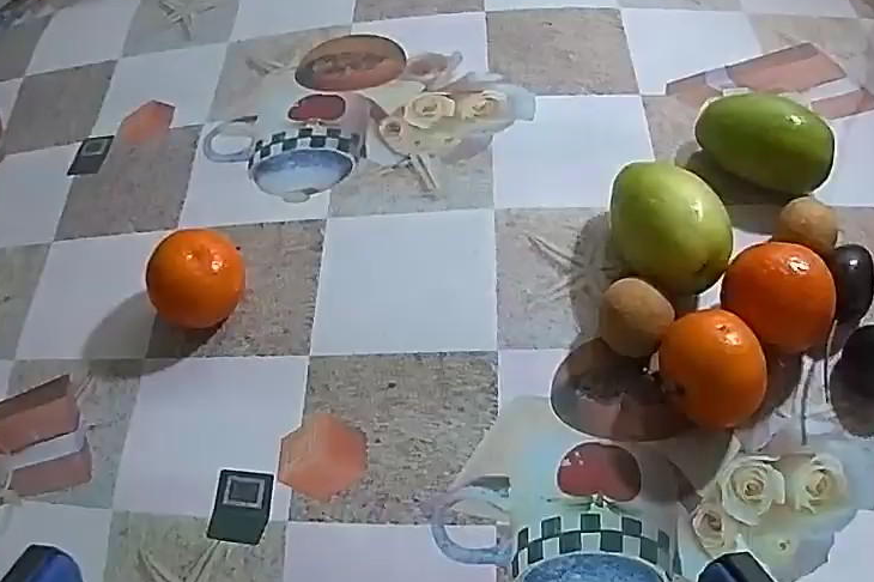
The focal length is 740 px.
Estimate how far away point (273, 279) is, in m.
0.283
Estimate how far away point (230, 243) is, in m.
0.272
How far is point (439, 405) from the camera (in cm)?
24.5
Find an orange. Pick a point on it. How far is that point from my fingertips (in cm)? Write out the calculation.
Where the fingertips would meet: pixel (381, 528), depth ≈ 13.1 cm
Orange: pixel (193, 274), depth ≈ 25.4 cm
Ahead = object depth − fingertip depth = 25.4 − 13.1 = 12.3 cm
Right of the fingertips ≈ -6.7 cm
Down from the fingertips ≈ -5.7 cm
Total distance = √(ahead² + right² + down²) = √(12.3² + (-6.7)² + (-5.7)²) = 15.1 cm
